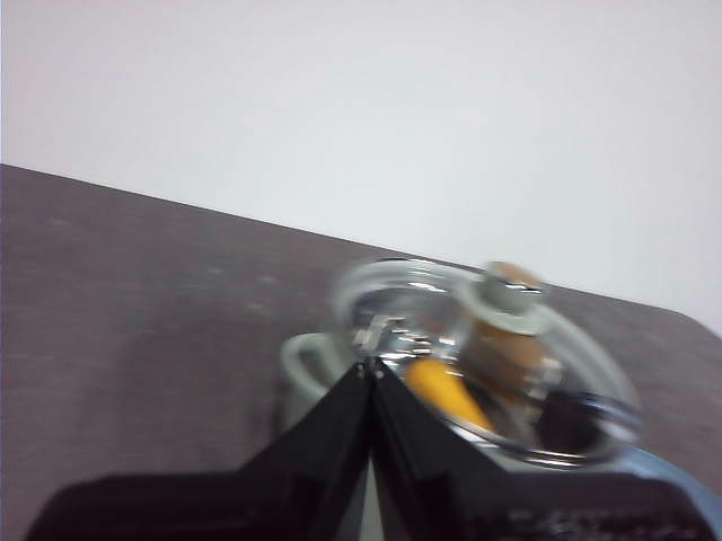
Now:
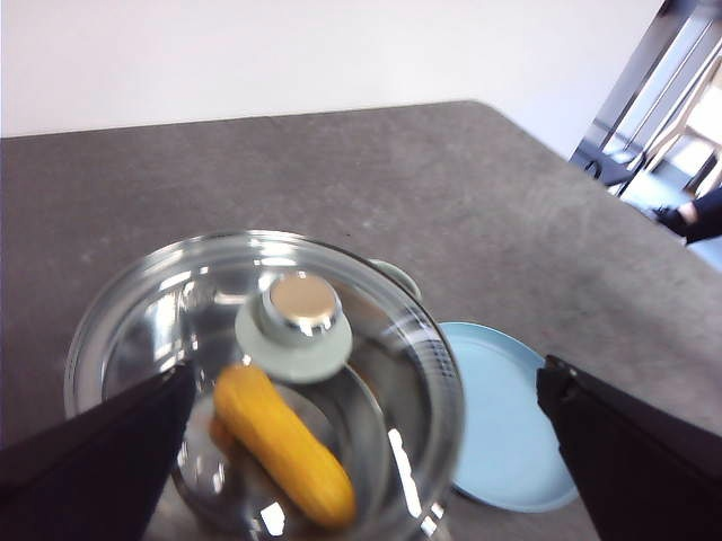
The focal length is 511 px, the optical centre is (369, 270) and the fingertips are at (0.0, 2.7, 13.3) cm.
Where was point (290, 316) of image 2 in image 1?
[510, 279]
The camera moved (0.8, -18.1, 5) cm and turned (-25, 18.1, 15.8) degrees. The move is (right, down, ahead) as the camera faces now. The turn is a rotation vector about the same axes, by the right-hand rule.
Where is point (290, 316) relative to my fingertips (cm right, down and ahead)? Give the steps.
Same point in image 1: (510, 279)
Lens distortion: small
With the camera's turn undone = (510, 279) rotated by (25, -18.1, -15.8) degrees = (314, 28)
Disparity in y = 28 - 316 = -288 px
Pixels from centre = 28 - 270 = -242 px
Depth = (focal length * move down - pixels from centre * move ahead) / disparity = (511 * (-18.1) - (-242) * 5) / (-288) = (-9249.1 - (-1210)) / (-288) = -8039.1 / (-288) = 27.9 cm
Right of the camera = (x - centre x) * depth / focal length = (290 - 369) * 27.9 / 511 = -4.3 cm
Down from the camera = (y - centre y) * depth / focal length = (316 - 270) * 27.9 / 511 = 2.5 cm
From the fingertips = (right, down, depth) - fingertips = (-4.3, 2.5, 27.9) - (0.0, 2.7, 13.3) = (-4.3, -0.2, 14.6) cm
If I closed now, would that point be between the fingertips? no
